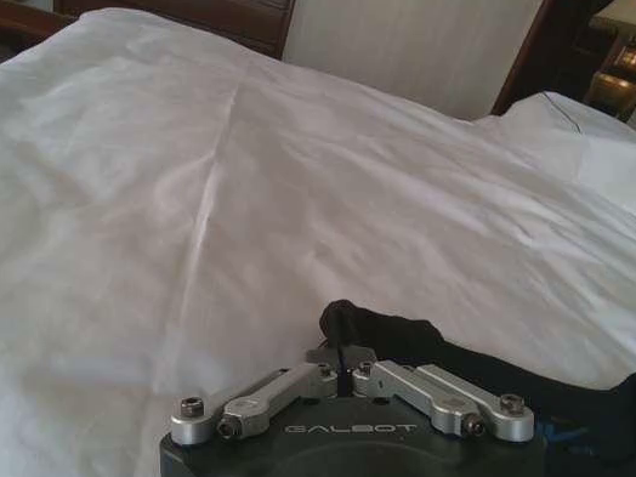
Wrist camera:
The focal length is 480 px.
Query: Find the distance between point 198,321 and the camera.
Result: 10.4 inches
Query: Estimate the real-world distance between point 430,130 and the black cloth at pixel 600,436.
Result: 29.4 inches
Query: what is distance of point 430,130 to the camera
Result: 37.7 inches
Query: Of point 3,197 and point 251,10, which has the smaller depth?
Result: Point 3,197
